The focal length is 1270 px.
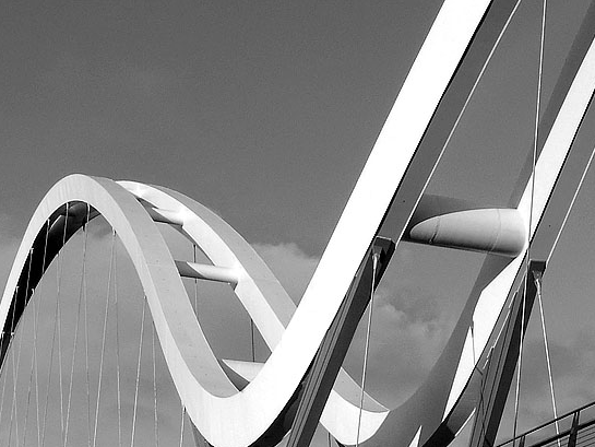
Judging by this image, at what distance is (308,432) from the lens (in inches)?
941

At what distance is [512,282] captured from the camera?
2265cm

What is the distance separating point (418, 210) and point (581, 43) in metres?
4.10

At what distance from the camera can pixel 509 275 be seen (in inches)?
897

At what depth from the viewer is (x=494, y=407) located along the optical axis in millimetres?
22267

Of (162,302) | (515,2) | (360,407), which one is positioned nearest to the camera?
(515,2)

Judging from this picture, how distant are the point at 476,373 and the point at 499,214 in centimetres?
298

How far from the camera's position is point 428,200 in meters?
22.2

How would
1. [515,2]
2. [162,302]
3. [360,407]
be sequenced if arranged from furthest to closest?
[162,302] > [360,407] > [515,2]

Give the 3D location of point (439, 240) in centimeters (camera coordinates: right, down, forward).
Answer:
(247, 30, 2217)

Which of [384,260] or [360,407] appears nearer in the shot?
[384,260]

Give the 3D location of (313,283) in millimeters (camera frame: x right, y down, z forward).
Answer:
(296, 1089, 23159)

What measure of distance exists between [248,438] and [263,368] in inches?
79.6

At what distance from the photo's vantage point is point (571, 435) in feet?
53.8

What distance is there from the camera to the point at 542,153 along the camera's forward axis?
74.2ft

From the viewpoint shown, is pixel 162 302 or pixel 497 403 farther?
pixel 162 302

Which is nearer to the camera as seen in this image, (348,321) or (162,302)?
(348,321)

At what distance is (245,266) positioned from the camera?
32.8 metres

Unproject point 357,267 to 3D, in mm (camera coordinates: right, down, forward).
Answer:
(1022, 745, 21754)

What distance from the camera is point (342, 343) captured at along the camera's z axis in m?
22.9

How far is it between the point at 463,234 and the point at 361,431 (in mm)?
5971

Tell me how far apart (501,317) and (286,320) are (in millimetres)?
9068

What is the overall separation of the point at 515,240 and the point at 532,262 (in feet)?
1.69
